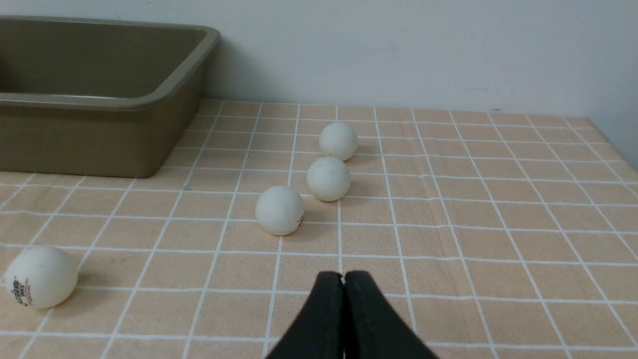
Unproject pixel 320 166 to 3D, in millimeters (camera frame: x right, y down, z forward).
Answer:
(-7, -19, 397)

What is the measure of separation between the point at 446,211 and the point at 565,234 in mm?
100

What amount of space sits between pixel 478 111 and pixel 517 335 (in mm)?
355

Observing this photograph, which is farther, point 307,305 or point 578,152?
point 578,152

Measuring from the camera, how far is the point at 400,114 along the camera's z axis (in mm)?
571

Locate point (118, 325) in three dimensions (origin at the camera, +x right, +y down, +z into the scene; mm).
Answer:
(-135, 89, 292)

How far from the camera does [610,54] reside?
542mm

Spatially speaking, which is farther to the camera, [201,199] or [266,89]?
[266,89]

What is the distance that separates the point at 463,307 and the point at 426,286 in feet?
0.095

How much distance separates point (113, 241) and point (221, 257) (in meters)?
0.088

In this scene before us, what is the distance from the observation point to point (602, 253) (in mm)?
370

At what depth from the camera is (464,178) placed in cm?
45.3

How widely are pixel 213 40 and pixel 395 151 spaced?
0.773ft

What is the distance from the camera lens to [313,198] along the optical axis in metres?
0.415

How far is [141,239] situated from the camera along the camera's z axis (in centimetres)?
36.0

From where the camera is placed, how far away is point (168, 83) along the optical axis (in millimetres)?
392

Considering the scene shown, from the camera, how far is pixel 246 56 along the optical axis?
0.562 m

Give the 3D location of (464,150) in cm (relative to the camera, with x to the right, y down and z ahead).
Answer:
(15.0, -4.1, 50.1)

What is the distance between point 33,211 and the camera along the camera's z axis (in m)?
0.383

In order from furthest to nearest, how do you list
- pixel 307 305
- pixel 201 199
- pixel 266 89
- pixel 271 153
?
1. pixel 266 89
2. pixel 271 153
3. pixel 201 199
4. pixel 307 305

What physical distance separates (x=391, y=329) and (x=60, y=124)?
383mm

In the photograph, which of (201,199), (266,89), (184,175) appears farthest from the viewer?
(266,89)

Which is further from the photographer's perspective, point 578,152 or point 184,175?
point 578,152
